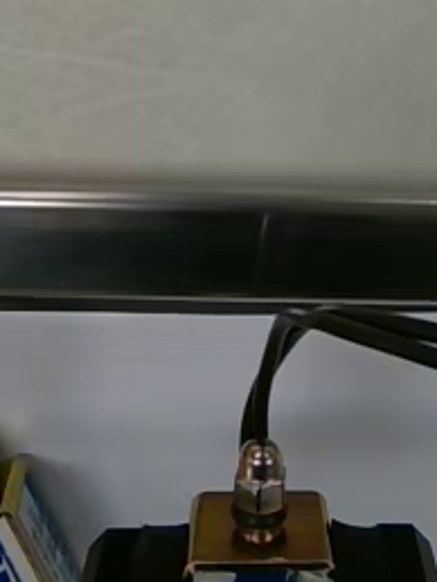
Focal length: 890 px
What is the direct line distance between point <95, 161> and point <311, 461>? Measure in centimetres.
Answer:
Close to 6 centimetres.
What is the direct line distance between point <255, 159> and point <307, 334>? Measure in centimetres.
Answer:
Close to 3 centimetres.
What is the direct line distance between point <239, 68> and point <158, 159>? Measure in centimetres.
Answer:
Close to 2 centimetres.
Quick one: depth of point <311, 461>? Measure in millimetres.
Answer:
I'd estimate 143 millimetres.
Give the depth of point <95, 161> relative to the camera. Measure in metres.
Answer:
Roughly 0.13 metres.
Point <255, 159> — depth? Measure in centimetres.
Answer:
Point <255, 159> sits about 13 centimetres away.
